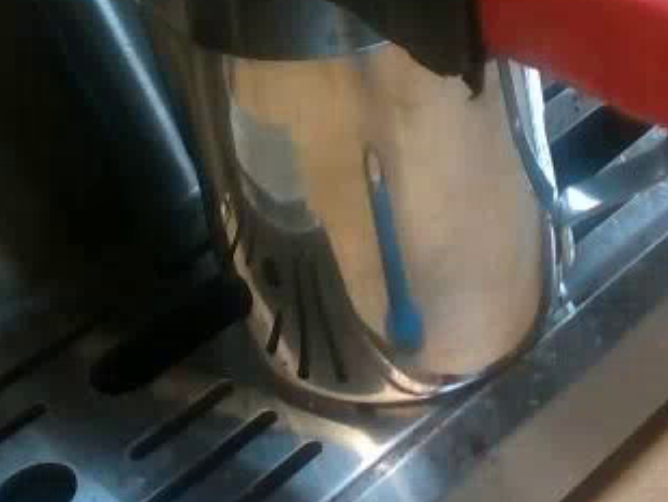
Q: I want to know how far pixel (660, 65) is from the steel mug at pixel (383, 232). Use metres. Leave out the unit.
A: 0.133
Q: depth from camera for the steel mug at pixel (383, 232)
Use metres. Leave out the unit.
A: 0.266
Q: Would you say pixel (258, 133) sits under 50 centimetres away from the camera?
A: Yes
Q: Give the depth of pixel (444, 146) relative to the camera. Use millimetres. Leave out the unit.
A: 256
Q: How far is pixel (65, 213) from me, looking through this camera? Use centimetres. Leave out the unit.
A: 33.5
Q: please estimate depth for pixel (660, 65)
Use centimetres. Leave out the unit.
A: 13.5
